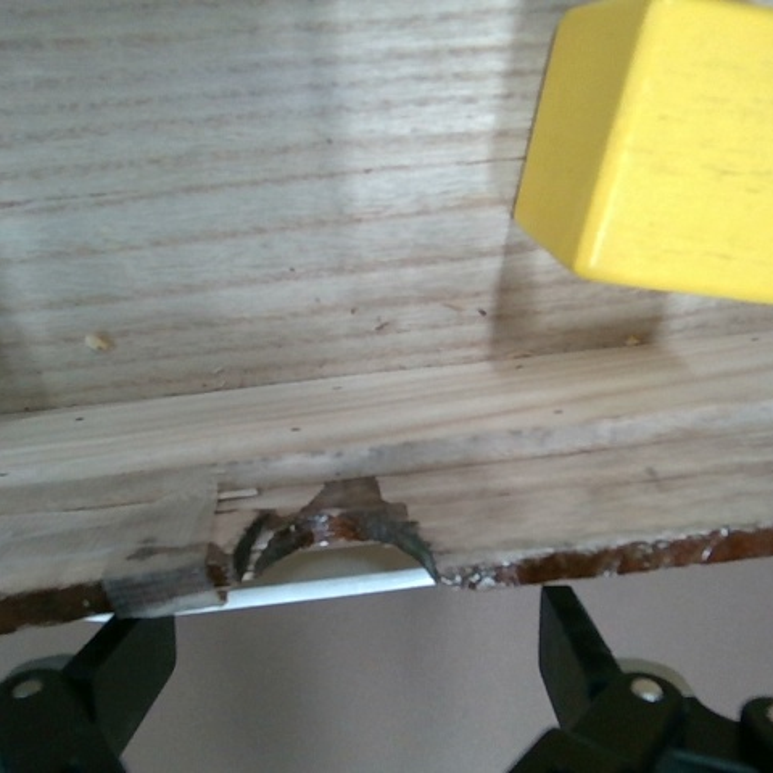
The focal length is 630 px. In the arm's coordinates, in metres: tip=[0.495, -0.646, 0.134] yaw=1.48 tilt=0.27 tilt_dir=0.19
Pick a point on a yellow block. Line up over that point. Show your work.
Yellow block: at (704, 132)
Going straight down, the gripper lands at: (348, 549)
Gap right in the picture ≈ 0.066 m
Gap up in the picture ≈ 0.120 m
Picture right, in the arm's axes = (cos(yaw), sin(yaw)) = (cos(1.48), sin(1.48)) = (0.091, 0.996)
Picture up, in the arm's axes = (-sin(yaw), cos(yaw)) = (-0.996, 0.091)
Move = gap right × picture right + gap up × picture up = 0.066 × (0.091, 0.996) + 0.120 × (-0.996, 0.091) = (-0.114, 0.077) m
New position = tip + move = (0.495, -0.646) + (-0.114, 0.077) = (0.381, -0.569) m
Length of the move = √((-0.114)² + 0.077²) = 0.138 m
Lined up already (within 0.02 m)? 0.138 ≥ 0.02, so no
